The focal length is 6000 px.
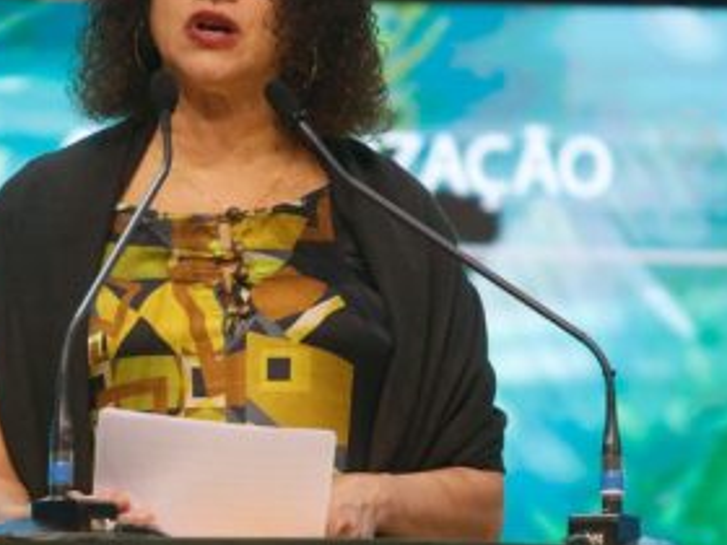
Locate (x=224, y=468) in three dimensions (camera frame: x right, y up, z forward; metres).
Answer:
(-0.12, -0.16, 5.00)

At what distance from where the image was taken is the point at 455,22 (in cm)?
1228

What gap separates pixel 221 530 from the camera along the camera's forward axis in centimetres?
503

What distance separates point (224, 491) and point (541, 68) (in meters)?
7.28

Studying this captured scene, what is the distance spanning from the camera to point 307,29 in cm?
599

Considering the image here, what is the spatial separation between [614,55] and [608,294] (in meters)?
0.52

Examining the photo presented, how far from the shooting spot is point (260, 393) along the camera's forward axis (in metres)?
5.66

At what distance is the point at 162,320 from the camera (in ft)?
18.7

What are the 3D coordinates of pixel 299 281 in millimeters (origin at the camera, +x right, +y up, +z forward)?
(-62, -9, 5809)

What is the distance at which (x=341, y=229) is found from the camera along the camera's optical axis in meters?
5.95

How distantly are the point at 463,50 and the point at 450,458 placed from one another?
6495mm

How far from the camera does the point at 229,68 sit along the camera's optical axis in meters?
5.86

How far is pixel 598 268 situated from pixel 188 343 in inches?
255

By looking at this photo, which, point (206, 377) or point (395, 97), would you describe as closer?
point (206, 377)

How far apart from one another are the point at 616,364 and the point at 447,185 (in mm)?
508

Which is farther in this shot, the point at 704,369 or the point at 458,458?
the point at 704,369

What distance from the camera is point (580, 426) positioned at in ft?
39.3

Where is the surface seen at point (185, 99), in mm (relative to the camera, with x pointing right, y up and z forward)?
(-177, 172, 5973)

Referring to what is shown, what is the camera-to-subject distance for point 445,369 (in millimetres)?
5830

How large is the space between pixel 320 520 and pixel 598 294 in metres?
7.08
